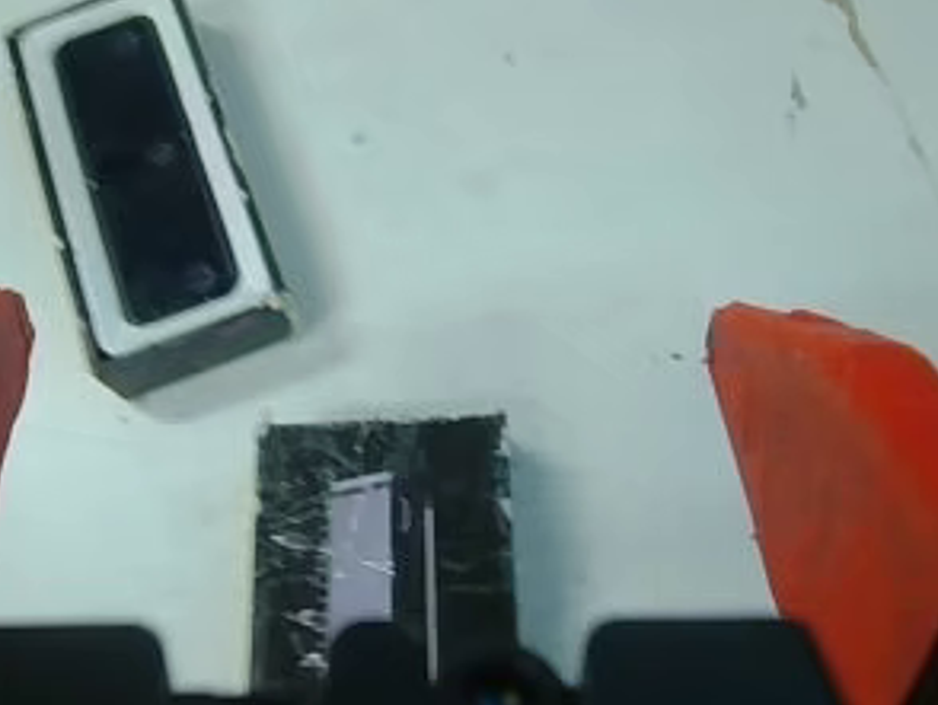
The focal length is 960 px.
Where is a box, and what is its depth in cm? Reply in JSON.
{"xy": [250, 288], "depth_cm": 23.5}
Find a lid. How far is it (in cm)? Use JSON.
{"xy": [387, 550], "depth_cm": 21.5}
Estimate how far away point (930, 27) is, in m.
0.255
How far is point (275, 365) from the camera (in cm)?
25.5
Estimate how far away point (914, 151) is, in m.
0.245
